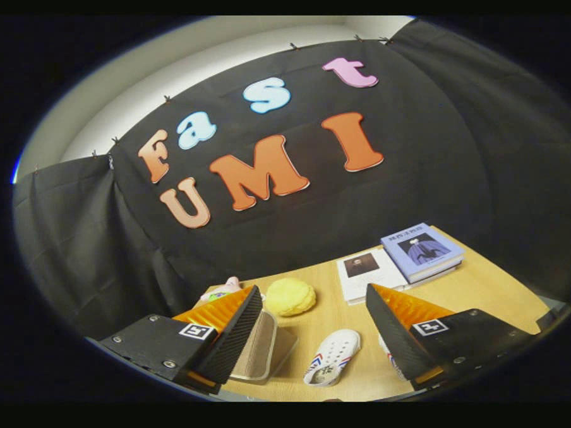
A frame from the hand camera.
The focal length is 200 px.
1. Camera-to-yellow bun-shaped toy near column 289, row 297 range? No need to be exact.
About 53 cm
2. What's the 3D distance the yellow bun-shaped toy near column 289, row 297 to the spot at pixel column 333, row 125? No need to be exact.
About 61 cm
3. From where this photo was taken, how far away is the spot at pixel column 186, row 69? No need to be exact.
About 70 cm
4. How far is the spot at pixel column 174, row 128 from where the picture was taken? No need to be exact.
About 77 cm
5. The spot at pixel column 170, row 221 and the spot at pixel column 333, row 125: which of them is farther from the lens?
The spot at pixel column 170, row 221
